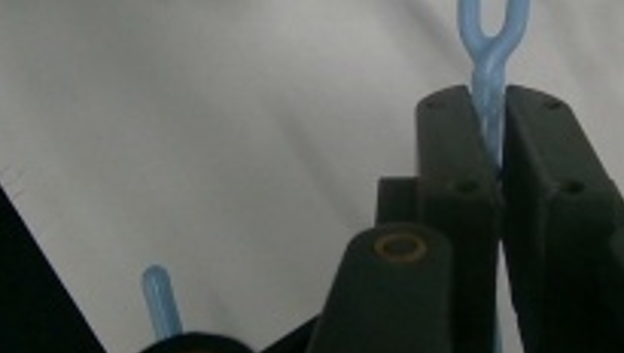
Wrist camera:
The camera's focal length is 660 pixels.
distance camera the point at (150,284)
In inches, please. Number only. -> 6.5
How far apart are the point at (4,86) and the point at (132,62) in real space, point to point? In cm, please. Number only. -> 3.4
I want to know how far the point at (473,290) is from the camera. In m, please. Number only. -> 0.074
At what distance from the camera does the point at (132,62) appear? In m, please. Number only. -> 0.166
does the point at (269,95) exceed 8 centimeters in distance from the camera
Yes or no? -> yes
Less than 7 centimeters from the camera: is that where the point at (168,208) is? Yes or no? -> no
